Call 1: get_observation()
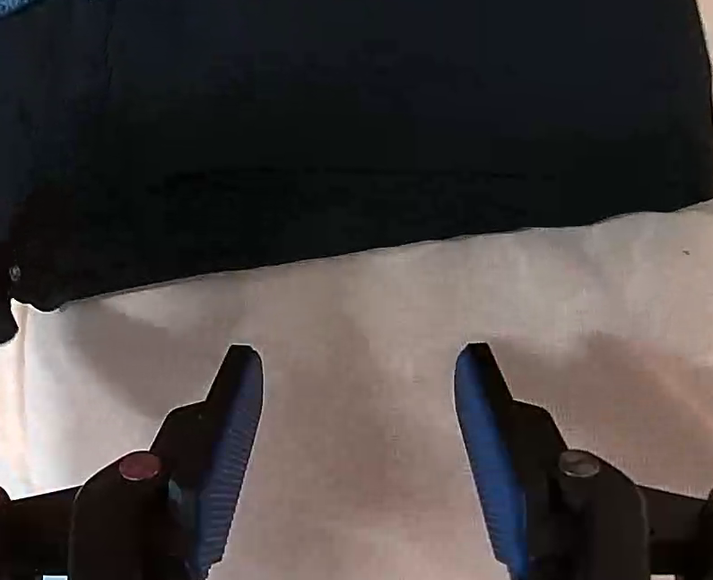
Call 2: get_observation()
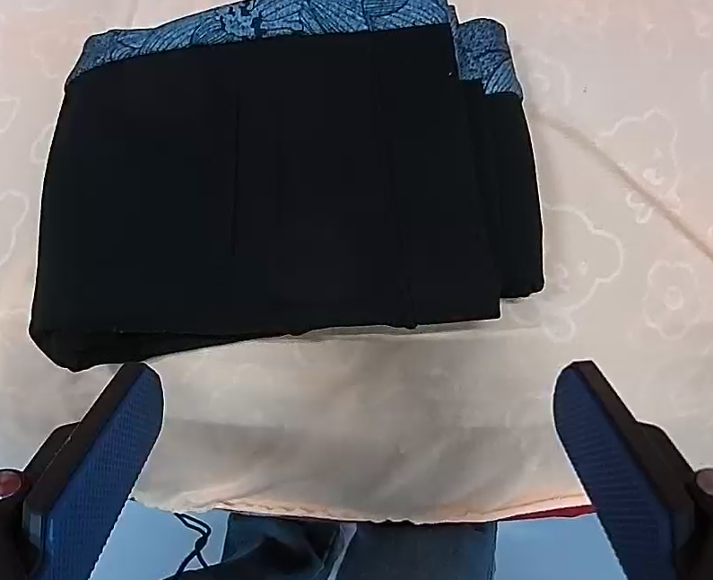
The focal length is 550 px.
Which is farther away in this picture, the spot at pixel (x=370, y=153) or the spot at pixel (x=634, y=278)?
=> spot at pixel (x=634, y=278)
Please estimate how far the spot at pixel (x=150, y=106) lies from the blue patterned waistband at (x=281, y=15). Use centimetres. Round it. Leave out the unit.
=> 10
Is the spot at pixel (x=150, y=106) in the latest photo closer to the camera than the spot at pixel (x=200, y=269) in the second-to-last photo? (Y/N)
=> N
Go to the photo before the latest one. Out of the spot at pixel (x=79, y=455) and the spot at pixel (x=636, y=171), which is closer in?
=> spot at pixel (x=636, y=171)
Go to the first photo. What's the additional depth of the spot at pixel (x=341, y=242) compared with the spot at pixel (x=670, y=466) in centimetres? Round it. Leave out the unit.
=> 4
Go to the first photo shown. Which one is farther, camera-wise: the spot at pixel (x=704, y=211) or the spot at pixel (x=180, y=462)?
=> spot at pixel (x=704, y=211)
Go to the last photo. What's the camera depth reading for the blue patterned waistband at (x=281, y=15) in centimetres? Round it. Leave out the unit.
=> 29
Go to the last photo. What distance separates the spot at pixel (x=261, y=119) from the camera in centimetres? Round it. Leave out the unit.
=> 29
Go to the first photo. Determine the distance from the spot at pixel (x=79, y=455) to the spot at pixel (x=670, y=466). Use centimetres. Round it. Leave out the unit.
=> 27
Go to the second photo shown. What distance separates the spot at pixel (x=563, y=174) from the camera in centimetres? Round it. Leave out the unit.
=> 34
